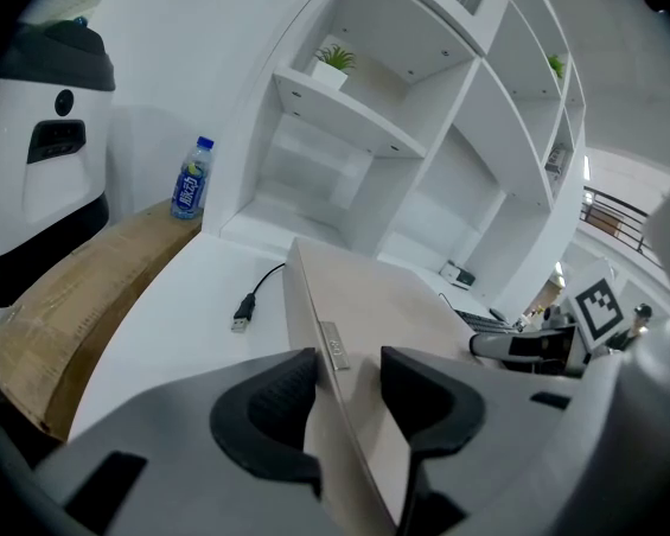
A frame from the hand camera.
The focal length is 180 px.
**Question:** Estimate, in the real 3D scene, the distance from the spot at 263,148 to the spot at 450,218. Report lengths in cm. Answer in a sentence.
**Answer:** The straight-line distance between the spot at 263,148 and the spot at 450,218 is 72.4 centimeters.

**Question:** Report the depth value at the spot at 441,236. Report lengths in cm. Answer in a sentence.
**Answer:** From the viewpoint of this photo, the spot at 441,236 is 69.8 centimeters away.

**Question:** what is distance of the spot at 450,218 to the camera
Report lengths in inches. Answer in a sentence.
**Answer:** The spot at 450,218 is at a depth of 26.0 inches.

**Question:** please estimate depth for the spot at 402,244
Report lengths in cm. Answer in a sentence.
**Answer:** The distance from the camera to the spot at 402,244 is 62.5 centimeters.

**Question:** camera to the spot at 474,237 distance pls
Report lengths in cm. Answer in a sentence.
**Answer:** The estimated depth of the spot at 474,237 from the camera is 72.6 centimeters.

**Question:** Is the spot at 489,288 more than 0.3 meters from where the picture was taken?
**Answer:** yes

